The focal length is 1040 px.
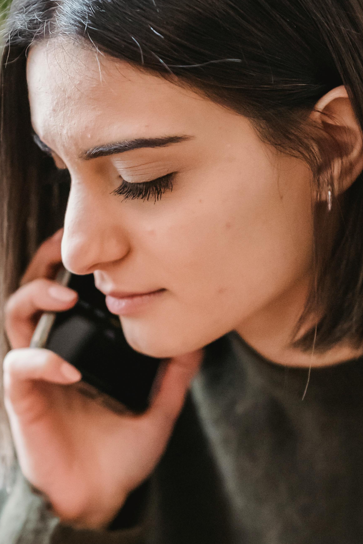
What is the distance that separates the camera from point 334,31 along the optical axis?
648mm

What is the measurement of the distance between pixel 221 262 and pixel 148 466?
248mm

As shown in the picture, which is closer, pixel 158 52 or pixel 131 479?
pixel 158 52

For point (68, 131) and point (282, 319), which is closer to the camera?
point (68, 131)

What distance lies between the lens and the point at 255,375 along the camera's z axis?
82 centimetres

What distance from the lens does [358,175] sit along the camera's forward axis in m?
0.70

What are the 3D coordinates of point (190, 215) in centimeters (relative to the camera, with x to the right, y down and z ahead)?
(1, -3, 65)

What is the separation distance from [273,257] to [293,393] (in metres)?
0.15

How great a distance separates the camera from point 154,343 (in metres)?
0.72

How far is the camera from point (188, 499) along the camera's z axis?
910mm

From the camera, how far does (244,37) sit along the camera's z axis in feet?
2.06

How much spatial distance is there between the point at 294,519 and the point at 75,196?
33 cm

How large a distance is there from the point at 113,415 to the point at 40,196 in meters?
0.19

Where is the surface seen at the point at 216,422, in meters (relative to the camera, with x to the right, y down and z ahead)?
(0.03, 0.13, 0.87)

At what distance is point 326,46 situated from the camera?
0.65 meters

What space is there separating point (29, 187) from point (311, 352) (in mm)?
245

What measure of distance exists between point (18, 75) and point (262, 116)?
19 cm

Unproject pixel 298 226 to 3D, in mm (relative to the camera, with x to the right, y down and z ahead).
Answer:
(78, -30, 696)

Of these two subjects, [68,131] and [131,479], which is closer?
[68,131]

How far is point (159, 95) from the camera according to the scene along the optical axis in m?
0.63

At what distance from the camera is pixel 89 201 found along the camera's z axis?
2.20 feet
